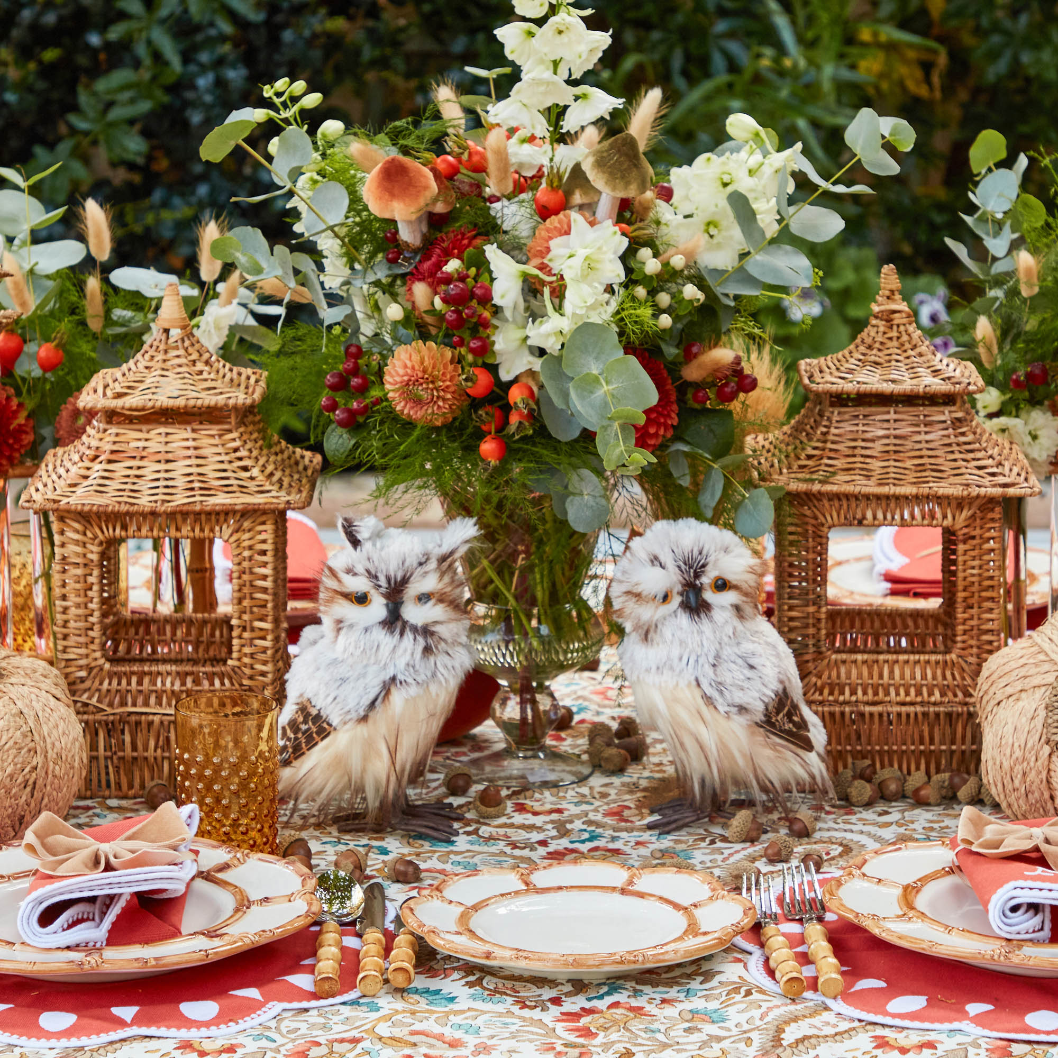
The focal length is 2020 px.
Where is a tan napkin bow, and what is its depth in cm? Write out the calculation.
Pixel: (107, 854)
Edge pixels: (24, 849), (189, 839)
Span in pixels = √((189 - 24)² + (849 - 839)²) = 165 px
True span ≈ 10.5 cm
Distance = focal length × true span / span in pixels = 2020 × 10.5 / 165 = 128.5 cm
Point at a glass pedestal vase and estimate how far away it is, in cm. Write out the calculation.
Pixel: (530, 690)
Edge pixels: (526, 785), (532, 611)
Span in pixels = √((532 - 526)² + (785 - 611)²) = 174 px
True span ≈ 14.3 cm
Distance = focal length × true span / span in pixels = 2020 × 14.3 / 174 = 166.0 cm
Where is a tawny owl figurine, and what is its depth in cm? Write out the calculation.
Pixel: (377, 676)
Edge pixels: (346, 828), (406, 530)
Span in pixels = √((406 - 346)² + (828 - 530)²) = 304 px
True span ≈ 22.9 cm
Distance = focal length × true span / span in pixels = 2020 × 22.9 / 304 = 152.2 cm
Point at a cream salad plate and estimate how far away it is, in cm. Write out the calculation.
Pixel: (578, 919)
Edge pixels: (401, 916), (753, 916)
Span in pixels = 753 - 401 = 352 px
True span ≈ 22.7 cm
Distance = focal length × true span / span in pixels = 2020 × 22.7 / 352 = 130.3 cm
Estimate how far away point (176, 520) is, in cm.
162.4
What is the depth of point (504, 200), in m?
1.542
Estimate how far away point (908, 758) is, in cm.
167.2
